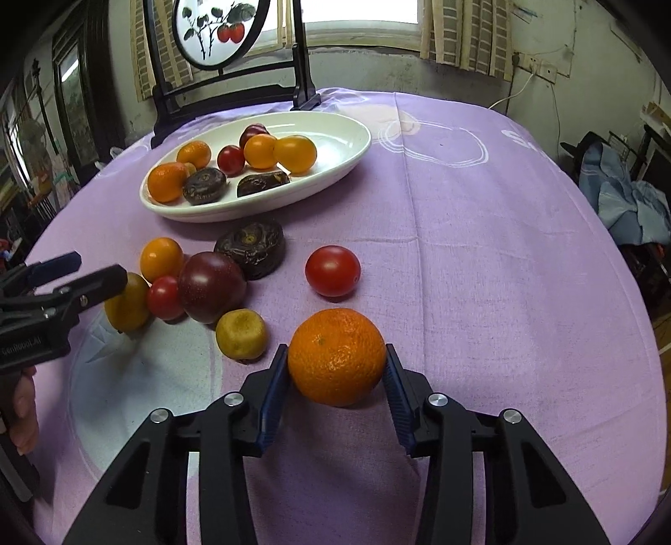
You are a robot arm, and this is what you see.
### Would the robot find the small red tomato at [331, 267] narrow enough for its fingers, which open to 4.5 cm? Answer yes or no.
yes

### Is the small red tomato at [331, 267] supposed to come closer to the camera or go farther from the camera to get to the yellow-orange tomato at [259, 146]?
farther

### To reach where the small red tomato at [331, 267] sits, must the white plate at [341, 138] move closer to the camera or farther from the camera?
closer

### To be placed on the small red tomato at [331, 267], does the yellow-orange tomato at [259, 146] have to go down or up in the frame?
down

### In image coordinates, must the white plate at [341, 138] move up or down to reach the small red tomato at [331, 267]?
down

